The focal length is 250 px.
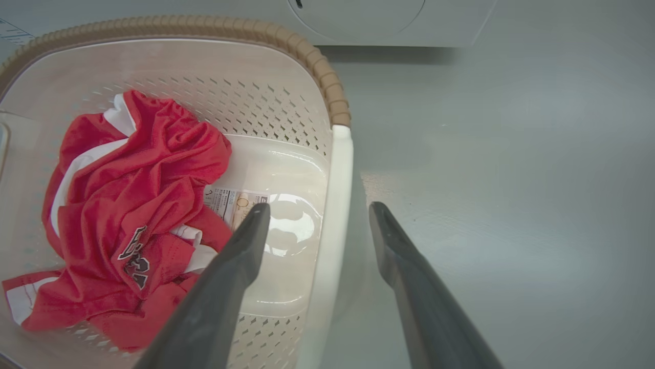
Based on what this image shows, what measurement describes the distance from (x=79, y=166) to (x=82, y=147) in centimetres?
2.0

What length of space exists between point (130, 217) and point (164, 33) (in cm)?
12.6

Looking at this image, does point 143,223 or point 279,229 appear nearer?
point 143,223

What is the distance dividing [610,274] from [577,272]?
0.083ft

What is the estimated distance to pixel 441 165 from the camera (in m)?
0.24

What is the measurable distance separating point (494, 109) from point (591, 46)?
0.11 metres

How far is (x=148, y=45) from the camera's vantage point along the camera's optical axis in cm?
16.7

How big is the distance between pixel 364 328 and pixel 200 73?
25.2cm

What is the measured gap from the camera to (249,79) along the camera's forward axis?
18.3 cm

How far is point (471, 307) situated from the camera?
0.22 m

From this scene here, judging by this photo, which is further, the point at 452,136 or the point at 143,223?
the point at 452,136

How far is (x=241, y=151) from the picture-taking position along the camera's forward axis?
0.862ft

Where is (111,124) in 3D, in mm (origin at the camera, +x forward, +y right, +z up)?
(215, -187, 69)

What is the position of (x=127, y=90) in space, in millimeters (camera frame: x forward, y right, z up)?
(211, -170, 97)

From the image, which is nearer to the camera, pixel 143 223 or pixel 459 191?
pixel 143 223

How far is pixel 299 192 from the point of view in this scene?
25.6 cm

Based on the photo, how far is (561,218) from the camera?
0.699 ft

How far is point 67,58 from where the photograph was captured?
18.2 centimetres

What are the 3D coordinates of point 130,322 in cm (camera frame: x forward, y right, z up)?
(17.9, -14.2, -8.4)

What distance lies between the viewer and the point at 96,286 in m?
0.17

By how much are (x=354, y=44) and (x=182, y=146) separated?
185 millimetres
